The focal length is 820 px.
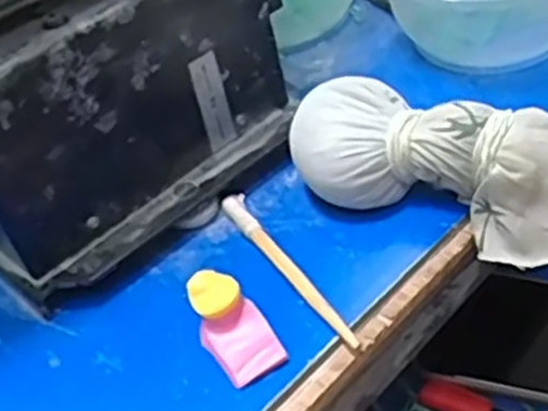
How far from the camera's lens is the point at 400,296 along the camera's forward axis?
0.336 metres

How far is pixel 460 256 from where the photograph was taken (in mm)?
349

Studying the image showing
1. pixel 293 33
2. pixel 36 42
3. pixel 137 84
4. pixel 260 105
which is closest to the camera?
pixel 36 42

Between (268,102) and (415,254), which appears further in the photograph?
(268,102)

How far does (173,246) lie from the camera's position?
0.381 metres

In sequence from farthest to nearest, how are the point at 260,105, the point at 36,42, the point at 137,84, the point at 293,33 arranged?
the point at 293,33
the point at 260,105
the point at 137,84
the point at 36,42

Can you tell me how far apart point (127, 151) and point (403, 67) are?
0.163 m

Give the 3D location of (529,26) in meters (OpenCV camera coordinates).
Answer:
(0.136, -0.095, 0.422)

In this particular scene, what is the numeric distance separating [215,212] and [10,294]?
3.75 inches

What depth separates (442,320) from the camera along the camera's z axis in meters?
0.371

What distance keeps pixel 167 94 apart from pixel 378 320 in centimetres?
13.4

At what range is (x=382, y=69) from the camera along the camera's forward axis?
17.74 inches

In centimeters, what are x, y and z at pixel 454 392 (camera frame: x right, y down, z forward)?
(9.9, 10.2, 44.2)

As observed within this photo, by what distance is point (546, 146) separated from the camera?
32.7 centimetres

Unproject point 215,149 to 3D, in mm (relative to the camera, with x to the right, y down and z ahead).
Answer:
(-27, -27, 397)

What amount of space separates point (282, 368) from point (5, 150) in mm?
131

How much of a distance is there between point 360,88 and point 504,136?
0.069 meters

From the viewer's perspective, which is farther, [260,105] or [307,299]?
[260,105]

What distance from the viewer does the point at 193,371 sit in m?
0.326

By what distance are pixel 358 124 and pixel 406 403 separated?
177 mm

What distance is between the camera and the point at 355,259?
0.352 meters

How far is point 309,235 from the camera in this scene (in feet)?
1.202

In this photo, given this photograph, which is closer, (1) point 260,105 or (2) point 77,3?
(2) point 77,3
